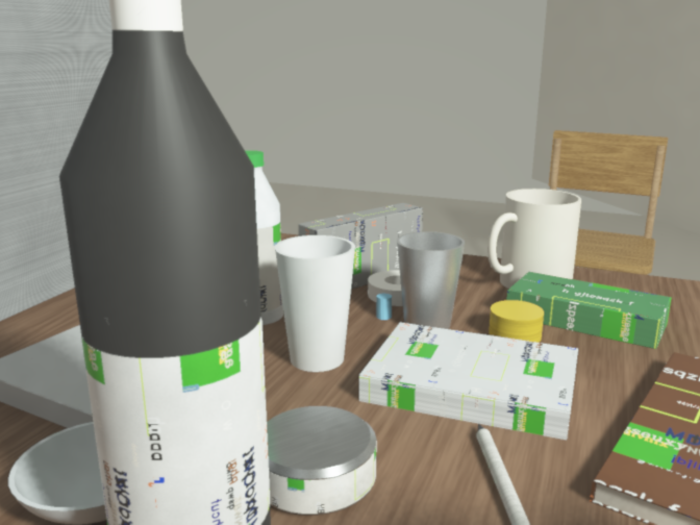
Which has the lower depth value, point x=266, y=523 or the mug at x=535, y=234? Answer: point x=266, y=523
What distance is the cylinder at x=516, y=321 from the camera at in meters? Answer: 0.661 m
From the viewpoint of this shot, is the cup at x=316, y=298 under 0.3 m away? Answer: no
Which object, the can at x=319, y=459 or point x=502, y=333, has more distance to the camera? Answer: point x=502, y=333
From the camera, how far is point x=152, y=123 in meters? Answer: 0.287 m
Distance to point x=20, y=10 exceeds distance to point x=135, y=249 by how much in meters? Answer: 0.512 m
